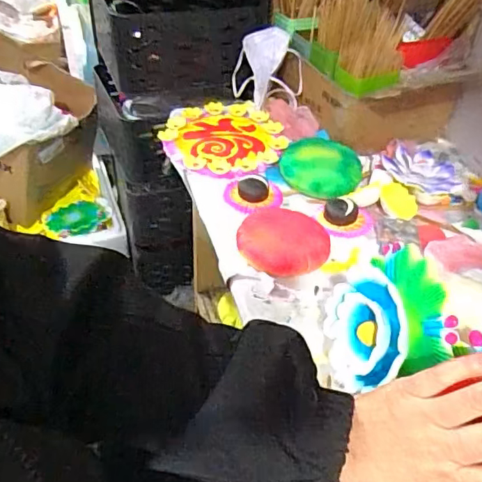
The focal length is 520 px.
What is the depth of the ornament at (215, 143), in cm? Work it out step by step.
Edge pixels: (163, 148), (283, 127)
True size ~ 19.3 cm
Apparent size = sqrt((283 - 163)**2 + (148 - 127)**2) = 122 px
Distance from the camera = focal length * true size / apparent size = 520 * 19.3 / 122 = 82.3 cm
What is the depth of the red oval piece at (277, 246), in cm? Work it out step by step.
Edge pixels: (236, 242), (330, 242)
True size ~ 11.5 cm
Apparent size = 330 - 236 = 94 px
Distance from the camera = focal length * true size / apparent size = 520 * 11.5 / 94 = 63.6 cm
